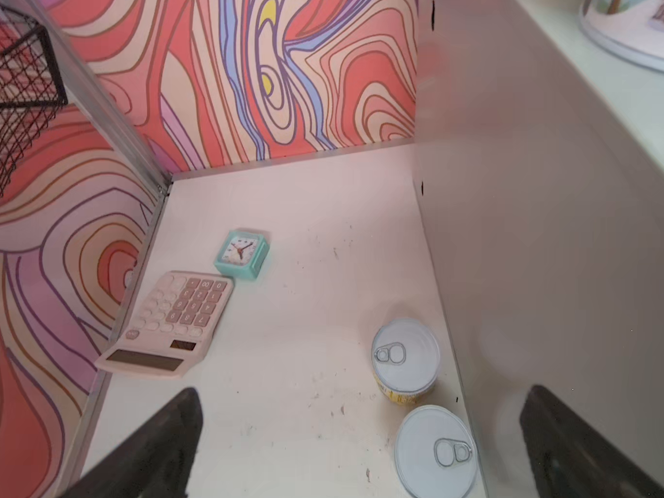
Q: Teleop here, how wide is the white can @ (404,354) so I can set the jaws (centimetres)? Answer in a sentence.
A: I'd estimate 7 cm.
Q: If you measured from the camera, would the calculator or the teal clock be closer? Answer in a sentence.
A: That would be the calculator.
